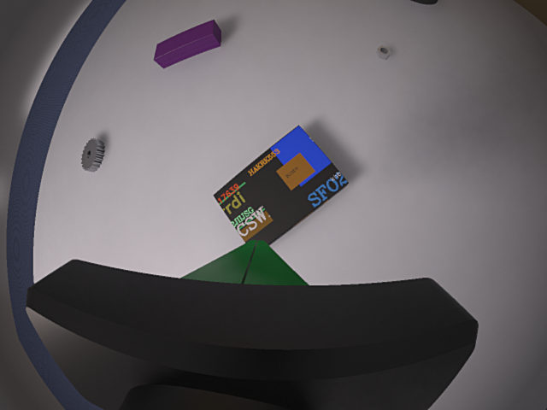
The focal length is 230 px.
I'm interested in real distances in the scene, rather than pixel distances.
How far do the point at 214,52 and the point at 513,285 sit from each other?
0.524m

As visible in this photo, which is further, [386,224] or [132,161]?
[132,161]

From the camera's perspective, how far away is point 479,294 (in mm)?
177

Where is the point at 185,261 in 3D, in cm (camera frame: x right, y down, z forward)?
(-10.7, 6.9, 25.9)

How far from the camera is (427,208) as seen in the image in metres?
0.203

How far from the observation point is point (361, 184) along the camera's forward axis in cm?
22.1

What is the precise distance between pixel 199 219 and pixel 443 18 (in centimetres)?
47.4

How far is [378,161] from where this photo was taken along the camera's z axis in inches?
8.58

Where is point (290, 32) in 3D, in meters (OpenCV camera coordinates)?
(0.023, -0.236, 0.250)

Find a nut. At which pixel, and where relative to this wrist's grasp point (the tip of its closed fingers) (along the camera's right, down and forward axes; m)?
(382, 55), offset (0.142, -0.207, 0.076)

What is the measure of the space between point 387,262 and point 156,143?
32.3cm

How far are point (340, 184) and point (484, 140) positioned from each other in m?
0.205

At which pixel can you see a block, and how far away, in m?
(188, 43), 0.253 m

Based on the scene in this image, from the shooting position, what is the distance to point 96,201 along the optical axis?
308 millimetres

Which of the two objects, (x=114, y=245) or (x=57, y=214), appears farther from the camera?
(x=57, y=214)

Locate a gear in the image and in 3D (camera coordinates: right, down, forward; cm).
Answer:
(92, 155), at (-30.6, -8.5, 29.6)

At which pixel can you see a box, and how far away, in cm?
(279, 188), 21.8 cm

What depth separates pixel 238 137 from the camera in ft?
0.832

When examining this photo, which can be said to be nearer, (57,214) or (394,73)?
(394,73)

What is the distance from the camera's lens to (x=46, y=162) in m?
0.381

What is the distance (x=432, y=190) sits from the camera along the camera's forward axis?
20.2 cm
